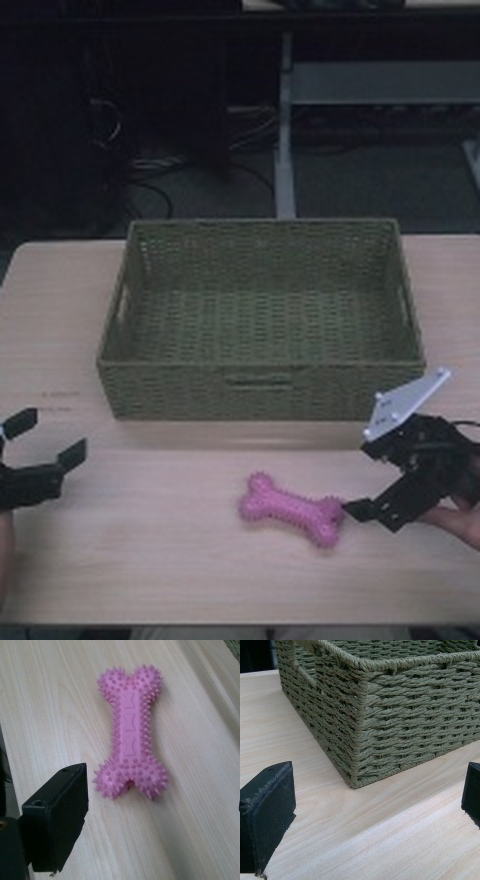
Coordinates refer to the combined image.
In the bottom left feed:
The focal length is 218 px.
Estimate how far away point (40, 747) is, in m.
0.205
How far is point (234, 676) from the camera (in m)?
0.211
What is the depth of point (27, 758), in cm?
20.2
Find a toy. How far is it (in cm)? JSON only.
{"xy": [131, 751], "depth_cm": 16.7}
